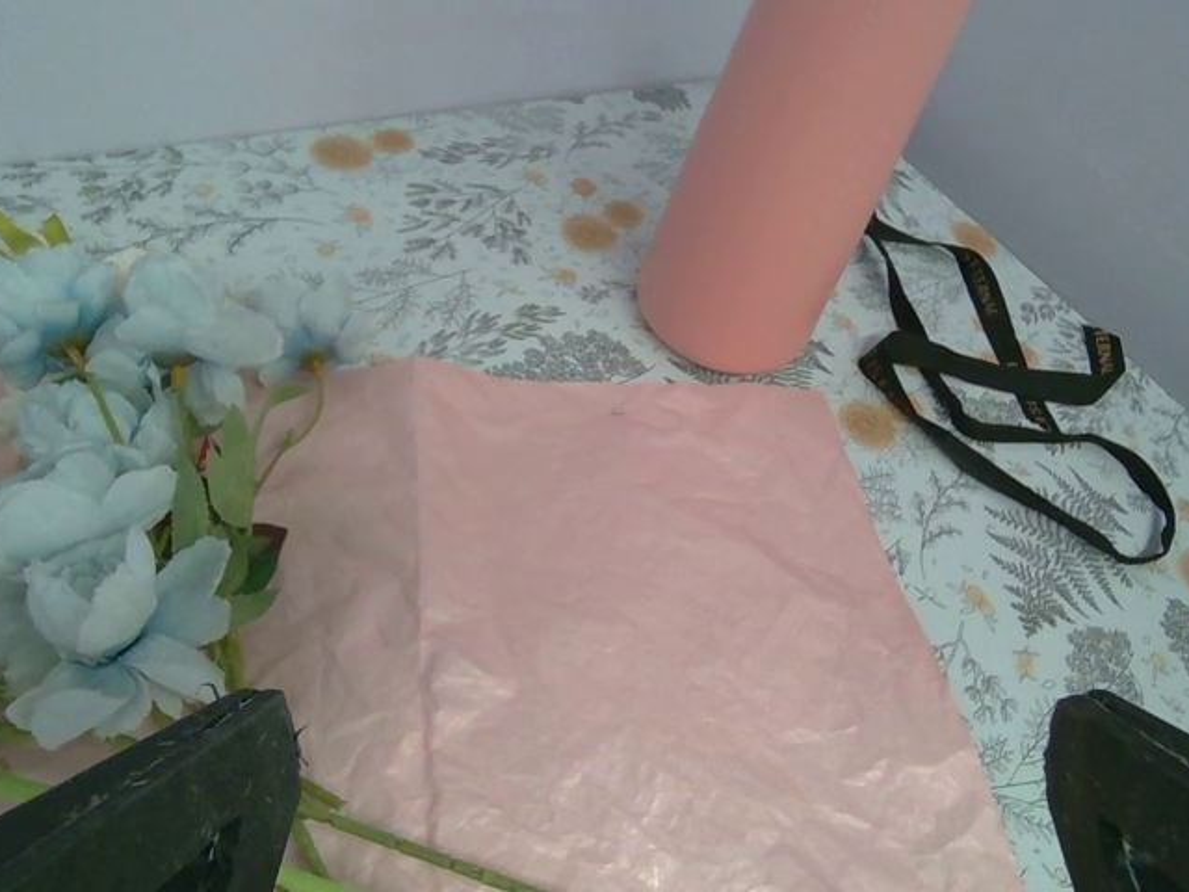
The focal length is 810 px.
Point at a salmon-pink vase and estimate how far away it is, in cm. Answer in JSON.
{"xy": [833, 64], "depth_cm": 37.3}
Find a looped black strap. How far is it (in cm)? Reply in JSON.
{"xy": [1074, 389], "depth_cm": 61.3}
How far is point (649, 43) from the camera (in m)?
0.700
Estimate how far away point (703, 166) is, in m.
0.448
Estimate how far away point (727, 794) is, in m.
0.362
